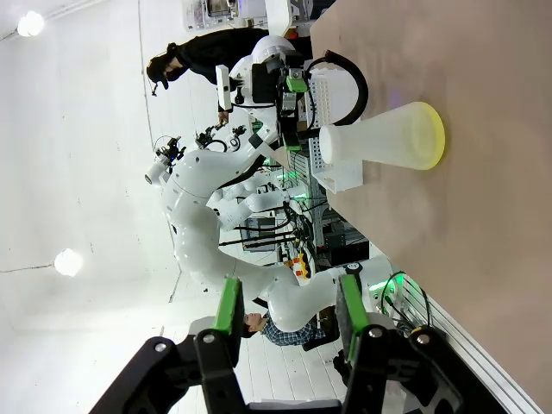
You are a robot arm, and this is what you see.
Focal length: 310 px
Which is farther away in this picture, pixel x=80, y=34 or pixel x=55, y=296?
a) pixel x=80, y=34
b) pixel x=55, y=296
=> b
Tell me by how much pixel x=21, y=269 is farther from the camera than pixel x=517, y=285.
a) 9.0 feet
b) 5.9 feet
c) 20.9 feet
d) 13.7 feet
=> d
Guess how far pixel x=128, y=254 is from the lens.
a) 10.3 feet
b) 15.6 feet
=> b
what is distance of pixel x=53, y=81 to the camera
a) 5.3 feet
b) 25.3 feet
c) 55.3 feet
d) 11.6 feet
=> d
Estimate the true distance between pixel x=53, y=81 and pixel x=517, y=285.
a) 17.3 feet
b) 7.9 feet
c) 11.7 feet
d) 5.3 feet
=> a
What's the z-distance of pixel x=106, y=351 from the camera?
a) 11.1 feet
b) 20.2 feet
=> a
